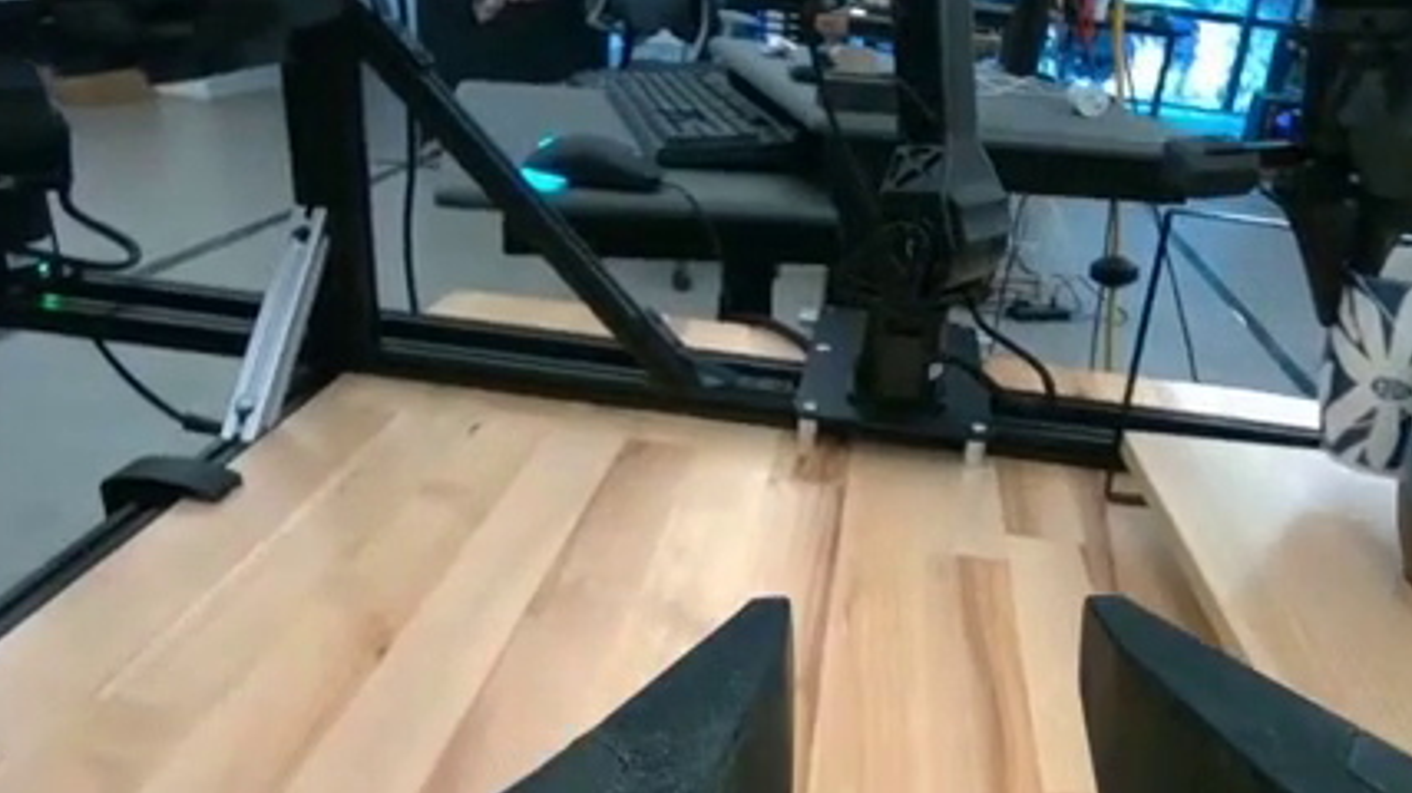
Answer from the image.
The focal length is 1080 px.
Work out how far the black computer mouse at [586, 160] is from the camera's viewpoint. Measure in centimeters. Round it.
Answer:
96 cm
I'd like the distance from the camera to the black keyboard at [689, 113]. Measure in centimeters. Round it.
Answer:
114 cm
